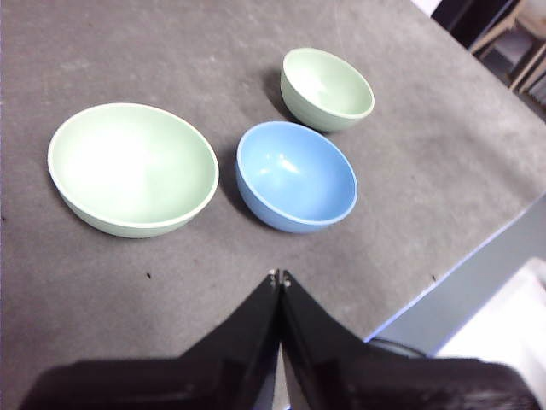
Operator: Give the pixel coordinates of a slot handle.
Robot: Not in view.
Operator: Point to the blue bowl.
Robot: (296, 175)
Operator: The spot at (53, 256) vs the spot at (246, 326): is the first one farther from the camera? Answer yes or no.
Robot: Yes.
